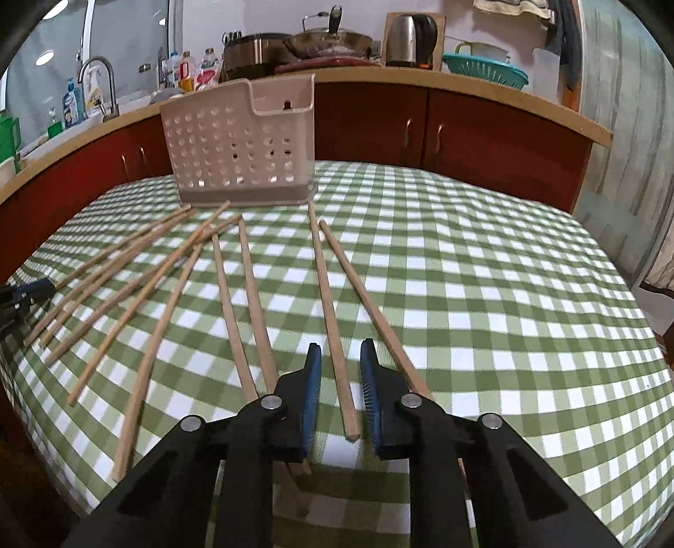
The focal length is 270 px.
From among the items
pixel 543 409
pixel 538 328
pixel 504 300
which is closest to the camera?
pixel 543 409

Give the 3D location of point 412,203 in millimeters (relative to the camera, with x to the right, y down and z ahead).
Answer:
(87, -82, 293)

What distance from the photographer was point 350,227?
9.75 inches

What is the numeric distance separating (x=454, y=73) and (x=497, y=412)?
0.931 meters

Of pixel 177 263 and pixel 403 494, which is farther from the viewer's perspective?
pixel 177 263

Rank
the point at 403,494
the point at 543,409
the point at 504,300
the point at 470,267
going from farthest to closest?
the point at 470,267
the point at 504,300
the point at 543,409
the point at 403,494

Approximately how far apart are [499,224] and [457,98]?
1.152 feet

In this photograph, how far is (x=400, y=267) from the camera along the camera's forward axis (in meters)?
0.201

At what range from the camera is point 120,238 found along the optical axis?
10.09 inches

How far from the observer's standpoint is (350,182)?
0.344m

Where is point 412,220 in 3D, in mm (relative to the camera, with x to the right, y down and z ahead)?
(76, -54, 258)

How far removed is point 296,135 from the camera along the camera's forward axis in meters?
0.239

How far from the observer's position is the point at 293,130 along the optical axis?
0.235 m

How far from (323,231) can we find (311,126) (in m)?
0.127

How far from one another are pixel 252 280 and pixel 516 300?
200 millimetres

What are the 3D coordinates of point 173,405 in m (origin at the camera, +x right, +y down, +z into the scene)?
(-0.088, 0.069, 0.110)

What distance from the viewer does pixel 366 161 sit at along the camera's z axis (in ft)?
2.093

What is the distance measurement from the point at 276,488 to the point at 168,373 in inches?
3.52

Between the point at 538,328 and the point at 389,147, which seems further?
the point at 389,147

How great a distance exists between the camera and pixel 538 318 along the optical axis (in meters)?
0.155

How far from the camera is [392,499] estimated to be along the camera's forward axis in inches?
3.12

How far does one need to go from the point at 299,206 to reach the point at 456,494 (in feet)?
0.928
